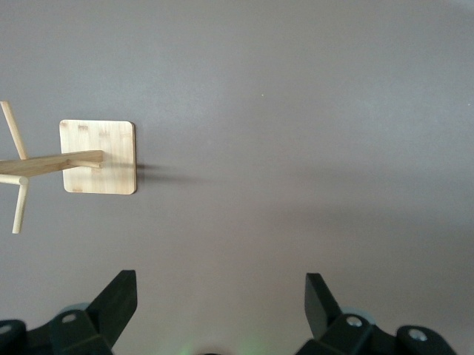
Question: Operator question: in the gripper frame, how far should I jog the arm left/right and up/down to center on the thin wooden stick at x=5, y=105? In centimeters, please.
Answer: It's 31 cm left and 15 cm up in the gripper's frame.

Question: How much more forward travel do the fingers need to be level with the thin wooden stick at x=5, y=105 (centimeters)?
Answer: About 24 cm, forward only.

